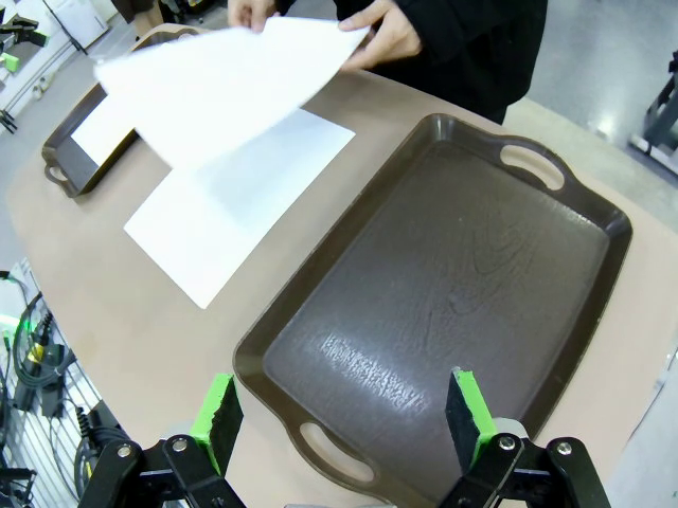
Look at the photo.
Tell me the distance from the viewpoint to the surface at (594,35). Measure in centimeters.
Answer:
169.9 centimetres
Please estimate how far the surface at (148,24) lies from the surface at (361,225). Measure in centimeters.
Answer:
204.2 centimetres
Compared to the surface at (149,303), how much farther from the lens is the surface at (104,52)? Measure in centimeters.
Answer:
209.1 centimetres
Which object has the greater depth, the surface at (148,24) or the surface at (361,225)?
Answer:
the surface at (148,24)
Guess how far the surface at (375,277) is from the lens. Measure in centimeters.
Answer:
39.8 centimetres
So how far away from us is the surface at (402,306) in this picture? Measure in centimeters.
Answer:
38.0 centimetres
